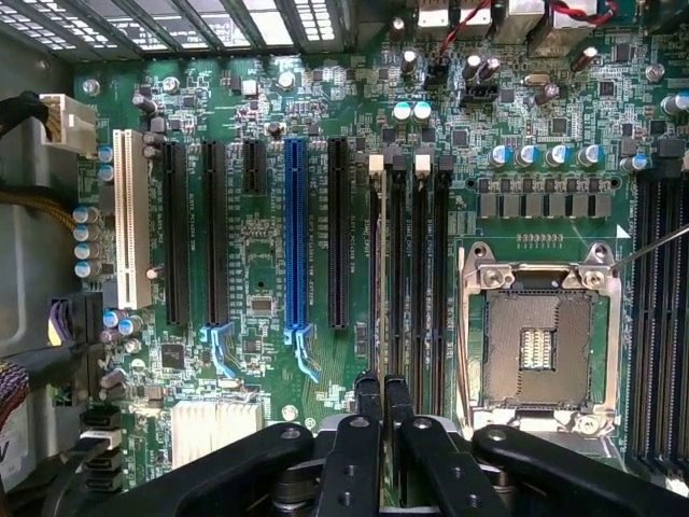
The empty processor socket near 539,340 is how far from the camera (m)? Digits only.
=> 0.202
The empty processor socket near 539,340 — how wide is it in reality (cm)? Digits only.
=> 4.8
